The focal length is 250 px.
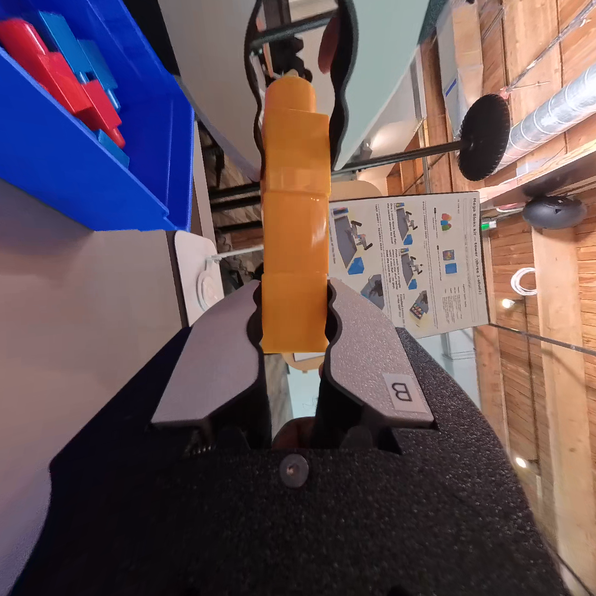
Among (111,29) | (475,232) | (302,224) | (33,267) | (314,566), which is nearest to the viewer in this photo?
(314,566)

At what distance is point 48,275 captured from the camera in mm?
218

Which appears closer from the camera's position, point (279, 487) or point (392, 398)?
point (279, 487)

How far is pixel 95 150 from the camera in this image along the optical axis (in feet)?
0.542

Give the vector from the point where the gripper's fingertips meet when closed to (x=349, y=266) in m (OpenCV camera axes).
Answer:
(0.098, -0.051, 0.324)

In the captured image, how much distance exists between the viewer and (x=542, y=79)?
237.9 centimetres

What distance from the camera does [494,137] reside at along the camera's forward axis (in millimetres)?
1260

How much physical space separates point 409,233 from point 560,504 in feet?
13.745

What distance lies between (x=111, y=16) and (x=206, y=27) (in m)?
0.313

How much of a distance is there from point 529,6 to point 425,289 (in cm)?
378.3

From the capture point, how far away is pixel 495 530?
0.045m

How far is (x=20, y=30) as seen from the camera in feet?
0.635

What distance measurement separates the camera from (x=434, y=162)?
13.507ft

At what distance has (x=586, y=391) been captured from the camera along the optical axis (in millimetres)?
2567

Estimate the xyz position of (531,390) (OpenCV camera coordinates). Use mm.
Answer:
(3083, 1216, 3304)

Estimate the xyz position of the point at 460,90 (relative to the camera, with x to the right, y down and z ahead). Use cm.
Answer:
(171.3, -218.8, 264.1)

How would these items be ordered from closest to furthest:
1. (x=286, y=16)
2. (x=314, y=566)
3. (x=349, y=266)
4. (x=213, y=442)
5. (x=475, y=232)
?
(x=314, y=566), (x=213, y=442), (x=349, y=266), (x=475, y=232), (x=286, y=16)

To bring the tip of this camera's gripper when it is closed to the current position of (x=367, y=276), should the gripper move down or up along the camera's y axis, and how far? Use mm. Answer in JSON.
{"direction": "up", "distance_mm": 32}

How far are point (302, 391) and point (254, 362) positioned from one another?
5.101 metres

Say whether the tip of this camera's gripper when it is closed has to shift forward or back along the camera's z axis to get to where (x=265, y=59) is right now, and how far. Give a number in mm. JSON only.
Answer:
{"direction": "forward", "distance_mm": 1913}

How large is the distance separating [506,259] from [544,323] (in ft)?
3.938

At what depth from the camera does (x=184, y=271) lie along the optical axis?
430 millimetres

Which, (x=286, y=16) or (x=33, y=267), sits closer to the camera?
(x=33, y=267)

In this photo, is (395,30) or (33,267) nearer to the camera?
(395,30)

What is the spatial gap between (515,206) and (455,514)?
3.538 meters

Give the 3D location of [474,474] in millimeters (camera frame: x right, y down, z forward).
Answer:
(38, 38, 53)

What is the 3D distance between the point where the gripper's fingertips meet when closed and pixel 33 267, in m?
0.227
